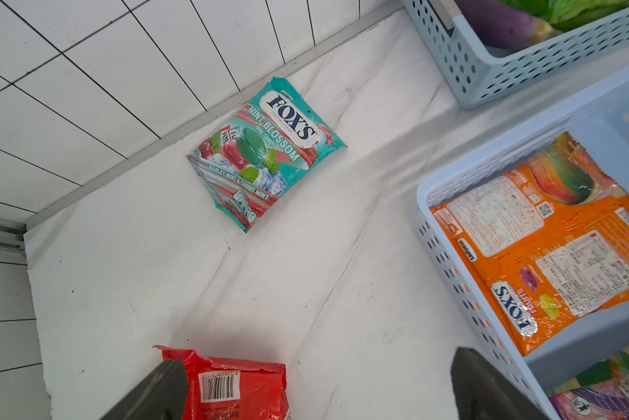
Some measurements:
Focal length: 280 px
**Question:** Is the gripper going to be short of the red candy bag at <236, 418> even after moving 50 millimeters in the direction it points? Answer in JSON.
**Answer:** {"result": true}

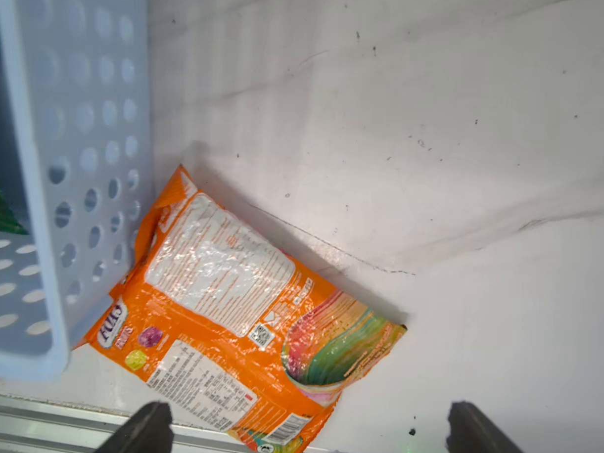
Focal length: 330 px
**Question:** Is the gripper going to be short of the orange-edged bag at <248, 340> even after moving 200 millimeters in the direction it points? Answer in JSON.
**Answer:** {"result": false}

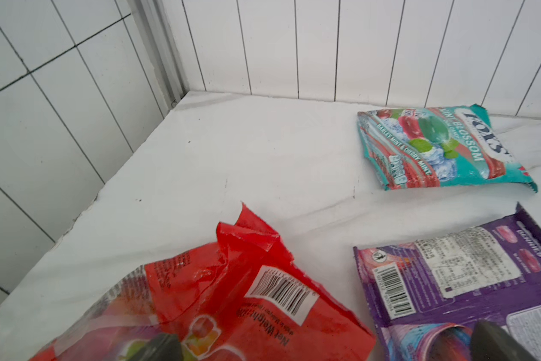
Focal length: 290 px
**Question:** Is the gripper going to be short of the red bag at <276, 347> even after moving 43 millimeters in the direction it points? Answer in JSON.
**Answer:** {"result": false}

